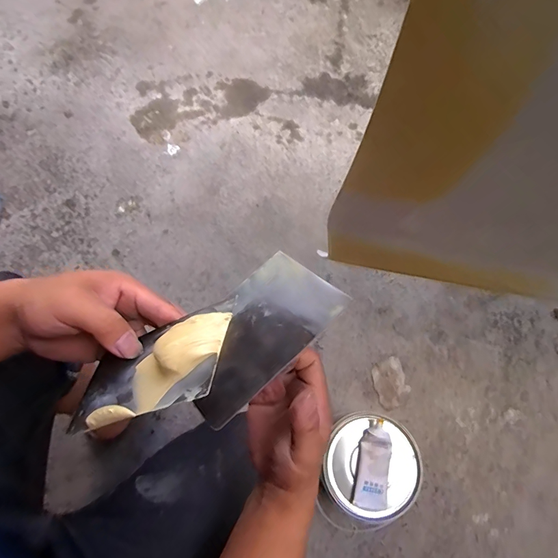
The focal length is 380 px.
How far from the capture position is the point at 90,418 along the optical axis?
0.254 metres

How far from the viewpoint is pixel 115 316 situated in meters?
0.272

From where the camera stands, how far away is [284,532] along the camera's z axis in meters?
0.319

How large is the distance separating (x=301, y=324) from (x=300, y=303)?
0.67 inches

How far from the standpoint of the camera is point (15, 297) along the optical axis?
0.286 metres

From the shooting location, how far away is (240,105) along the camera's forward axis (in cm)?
107.0

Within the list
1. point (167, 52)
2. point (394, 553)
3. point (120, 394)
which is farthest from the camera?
point (167, 52)

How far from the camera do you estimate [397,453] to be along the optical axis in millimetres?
615

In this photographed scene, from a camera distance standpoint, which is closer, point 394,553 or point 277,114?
point 394,553

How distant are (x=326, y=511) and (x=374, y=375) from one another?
27.6 centimetres

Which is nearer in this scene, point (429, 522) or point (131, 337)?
point (131, 337)

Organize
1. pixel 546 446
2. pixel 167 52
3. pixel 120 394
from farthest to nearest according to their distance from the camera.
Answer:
pixel 167 52 > pixel 546 446 > pixel 120 394

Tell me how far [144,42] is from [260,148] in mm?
551

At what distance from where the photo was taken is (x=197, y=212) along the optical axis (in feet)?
3.071

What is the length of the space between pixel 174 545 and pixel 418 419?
1.817 ft

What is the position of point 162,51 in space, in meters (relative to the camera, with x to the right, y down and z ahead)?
(-0.341, -0.665, 1.114)

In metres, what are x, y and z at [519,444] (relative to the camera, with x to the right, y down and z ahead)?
(0.493, 0.340, 0.781)

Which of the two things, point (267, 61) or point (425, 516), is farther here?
point (267, 61)

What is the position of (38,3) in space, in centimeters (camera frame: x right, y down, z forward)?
(-81.6, -93.7, 129.5)

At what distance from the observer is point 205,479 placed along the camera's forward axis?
457 millimetres

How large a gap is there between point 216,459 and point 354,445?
25.1 centimetres

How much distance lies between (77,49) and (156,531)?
129.5 centimetres

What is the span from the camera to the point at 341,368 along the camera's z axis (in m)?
0.834
